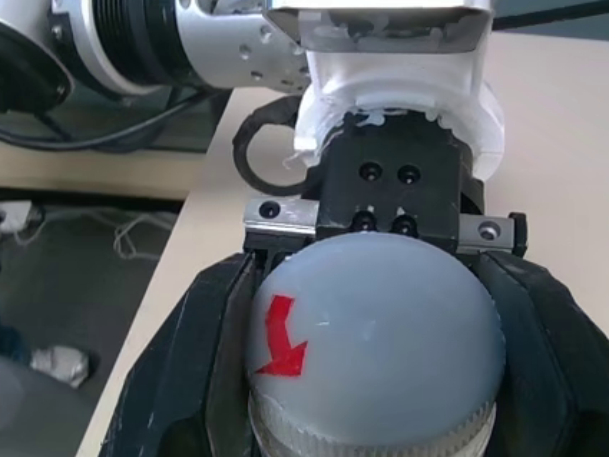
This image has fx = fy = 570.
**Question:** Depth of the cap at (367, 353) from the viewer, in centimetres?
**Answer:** 9.9 centimetres

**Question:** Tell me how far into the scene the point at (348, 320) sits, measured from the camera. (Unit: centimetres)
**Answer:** 10.3 centimetres

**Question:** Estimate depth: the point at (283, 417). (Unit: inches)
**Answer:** 3.8 inches

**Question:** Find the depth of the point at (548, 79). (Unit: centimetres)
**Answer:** 61.6 centimetres

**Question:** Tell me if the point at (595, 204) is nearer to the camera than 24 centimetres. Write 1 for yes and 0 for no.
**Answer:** 0

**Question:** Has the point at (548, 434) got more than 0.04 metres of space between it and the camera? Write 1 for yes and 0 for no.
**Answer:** 1

